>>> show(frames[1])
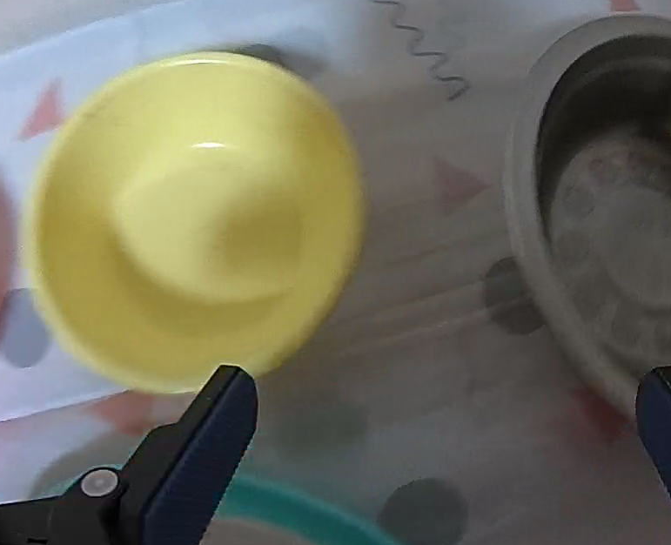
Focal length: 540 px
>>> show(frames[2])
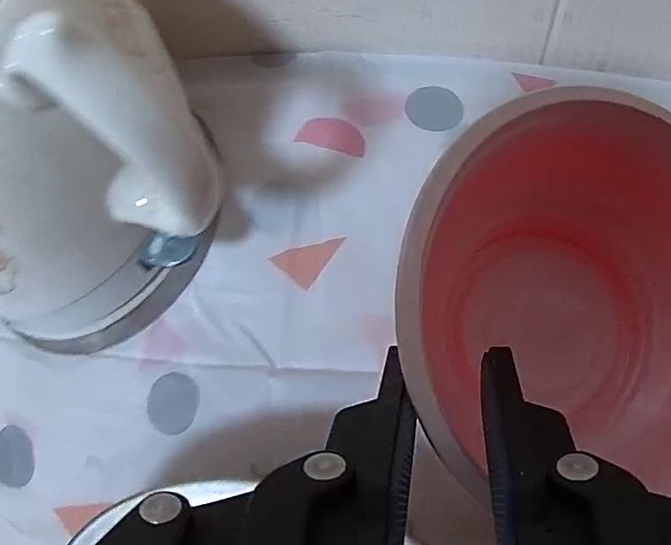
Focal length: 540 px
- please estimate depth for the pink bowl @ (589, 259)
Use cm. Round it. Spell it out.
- Fifteen centimetres.
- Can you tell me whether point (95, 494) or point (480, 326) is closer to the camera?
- Point (480, 326).
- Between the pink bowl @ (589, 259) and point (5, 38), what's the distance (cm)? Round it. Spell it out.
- Nineteen centimetres.
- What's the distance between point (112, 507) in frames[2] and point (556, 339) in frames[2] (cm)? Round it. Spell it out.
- Nineteen centimetres.
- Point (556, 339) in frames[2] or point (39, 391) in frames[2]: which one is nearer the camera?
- Point (556, 339) in frames[2].
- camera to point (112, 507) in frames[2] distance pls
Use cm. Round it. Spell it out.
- Twenty centimetres.
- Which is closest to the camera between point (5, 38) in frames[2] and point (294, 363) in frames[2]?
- Point (5, 38) in frames[2].
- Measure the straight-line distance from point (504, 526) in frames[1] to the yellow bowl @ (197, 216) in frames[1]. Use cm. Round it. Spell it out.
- Sixteen centimetres.
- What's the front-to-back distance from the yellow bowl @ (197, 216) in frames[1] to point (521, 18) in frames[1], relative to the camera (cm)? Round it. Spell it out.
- Three centimetres.
